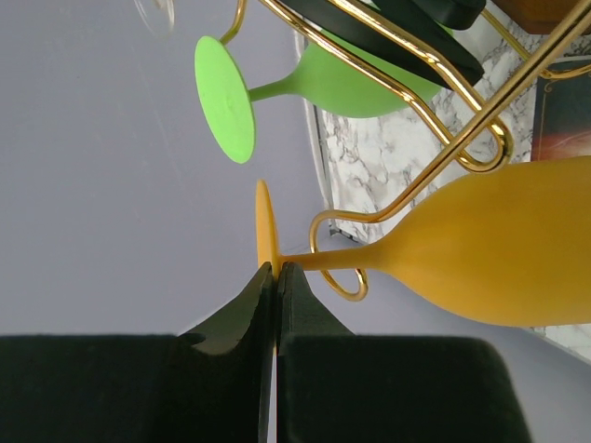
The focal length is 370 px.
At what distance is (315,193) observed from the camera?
704 mm

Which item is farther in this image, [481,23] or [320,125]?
[320,125]

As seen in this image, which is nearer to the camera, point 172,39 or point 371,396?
point 371,396

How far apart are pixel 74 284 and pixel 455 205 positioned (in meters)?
0.504

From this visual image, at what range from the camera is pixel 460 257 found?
0.149m

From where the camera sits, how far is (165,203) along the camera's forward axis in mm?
532

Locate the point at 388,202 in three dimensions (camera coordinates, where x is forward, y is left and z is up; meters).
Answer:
(0.551, -0.141, 0.029)

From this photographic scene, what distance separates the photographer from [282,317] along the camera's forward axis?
90 mm

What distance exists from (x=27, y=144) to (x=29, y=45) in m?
0.105

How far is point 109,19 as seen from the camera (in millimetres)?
417

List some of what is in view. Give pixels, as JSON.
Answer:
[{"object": "yellow wine glass", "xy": [500, 249]}]

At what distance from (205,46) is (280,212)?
469mm

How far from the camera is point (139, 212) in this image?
513 mm

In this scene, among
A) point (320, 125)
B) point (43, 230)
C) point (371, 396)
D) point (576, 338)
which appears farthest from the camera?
point (320, 125)

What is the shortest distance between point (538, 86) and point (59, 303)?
59.7 cm

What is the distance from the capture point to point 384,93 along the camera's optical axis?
0.252 metres

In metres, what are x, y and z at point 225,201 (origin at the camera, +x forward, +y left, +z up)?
(0.593, 0.113, 0.032)

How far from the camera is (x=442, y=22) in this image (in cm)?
14.6
